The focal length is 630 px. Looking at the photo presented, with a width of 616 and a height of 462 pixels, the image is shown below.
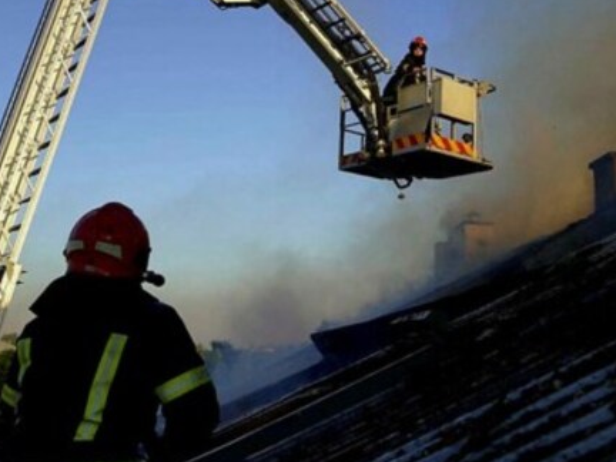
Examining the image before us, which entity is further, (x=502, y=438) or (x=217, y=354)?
(x=217, y=354)

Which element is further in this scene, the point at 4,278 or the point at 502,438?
the point at 4,278

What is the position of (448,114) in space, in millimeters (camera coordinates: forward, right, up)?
(9390, 2049, 1704)

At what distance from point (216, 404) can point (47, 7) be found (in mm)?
6960

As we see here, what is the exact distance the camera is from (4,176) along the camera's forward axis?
24.6 ft

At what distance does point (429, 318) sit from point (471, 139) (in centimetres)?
651

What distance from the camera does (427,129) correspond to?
9380 mm

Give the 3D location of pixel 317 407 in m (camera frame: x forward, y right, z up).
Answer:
(3.25, 0.04, -0.91)

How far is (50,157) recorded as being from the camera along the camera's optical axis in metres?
7.76

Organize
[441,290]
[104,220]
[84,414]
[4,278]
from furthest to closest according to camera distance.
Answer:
[441,290] > [4,278] > [104,220] > [84,414]

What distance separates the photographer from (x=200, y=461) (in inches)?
109

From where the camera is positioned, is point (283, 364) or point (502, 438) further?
point (283, 364)

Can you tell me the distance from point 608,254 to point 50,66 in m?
6.81

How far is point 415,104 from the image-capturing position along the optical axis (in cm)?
964

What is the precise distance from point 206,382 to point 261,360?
24.3 metres

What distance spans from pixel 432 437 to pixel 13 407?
182cm

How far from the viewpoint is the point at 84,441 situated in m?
2.38

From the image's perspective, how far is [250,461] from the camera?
309 centimetres

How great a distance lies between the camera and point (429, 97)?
31.0ft

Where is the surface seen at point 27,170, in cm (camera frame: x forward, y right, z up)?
(771, -350, 76)

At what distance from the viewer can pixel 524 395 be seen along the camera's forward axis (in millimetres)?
2146

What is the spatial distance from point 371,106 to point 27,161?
17.2ft

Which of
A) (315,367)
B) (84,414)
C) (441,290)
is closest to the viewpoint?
(84,414)
